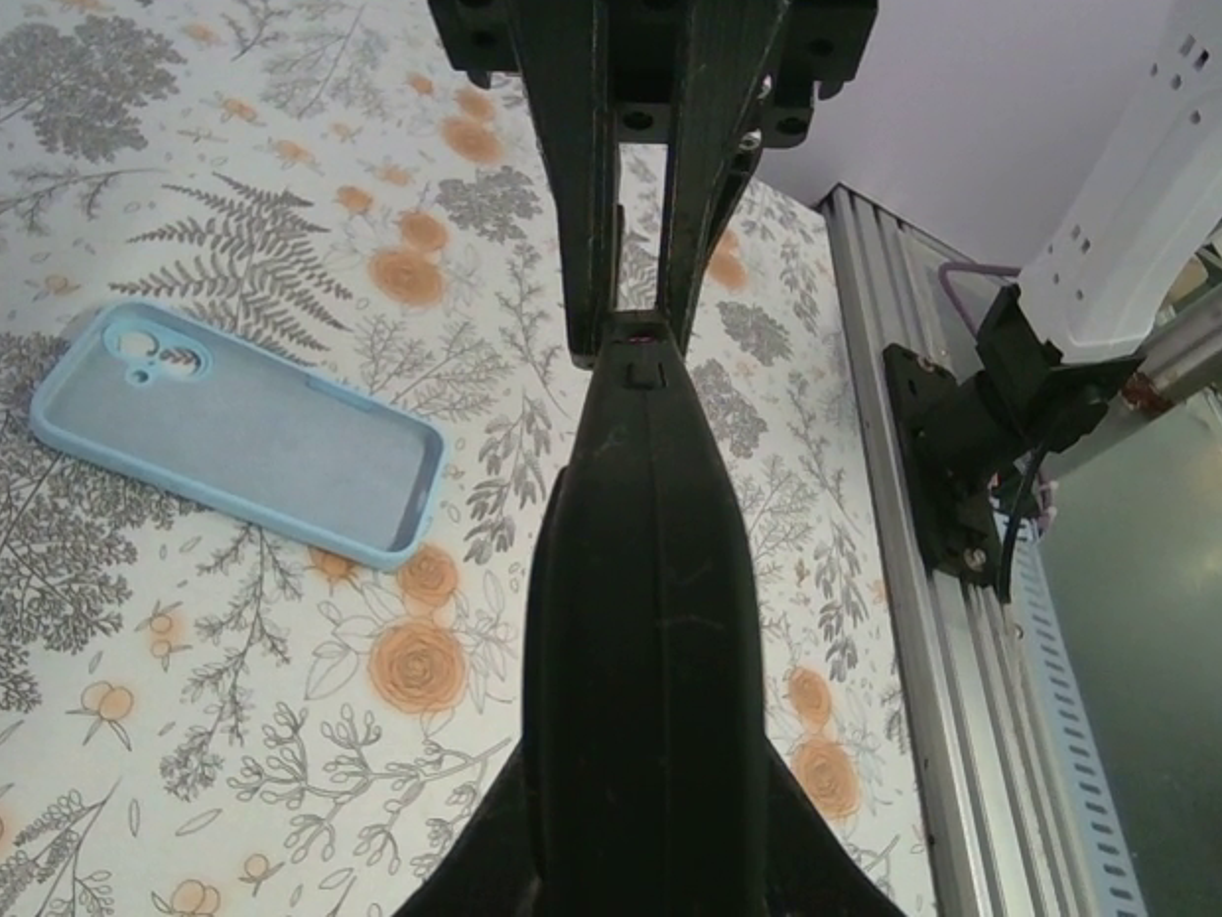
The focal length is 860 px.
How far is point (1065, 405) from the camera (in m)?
0.508
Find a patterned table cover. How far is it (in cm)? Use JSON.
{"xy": [138, 714], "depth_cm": 28.0}
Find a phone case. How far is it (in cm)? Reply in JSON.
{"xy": [166, 403], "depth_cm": 34.4}
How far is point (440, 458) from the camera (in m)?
0.383
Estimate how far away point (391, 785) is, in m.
0.307
